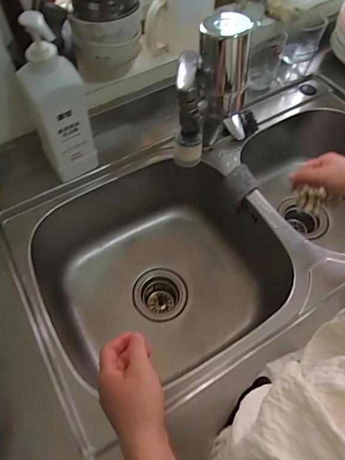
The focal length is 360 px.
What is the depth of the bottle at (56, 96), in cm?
57.2
